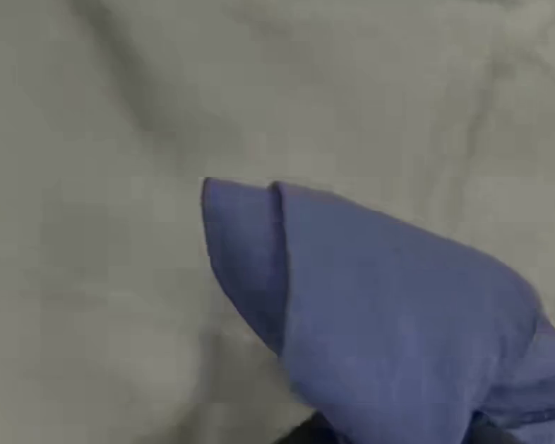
camera proximity the point at (116, 92) vs the point at (500, 204): The point at (116, 92)
less depth (the point at (542, 100) vs the point at (126, 420)): The point at (126, 420)
the point at (469, 85) depth value: 23.6 centimetres
the point at (551, 89) depth estimate: 26.8 centimetres
3D dist the point at (116, 92) to the point at (126, 420): 13.8 centimetres
camera-to-point at (91, 300) distance: 15.1 centimetres
spatial distance the point at (91, 300) to the point at (469, 85): 24.8 centimetres
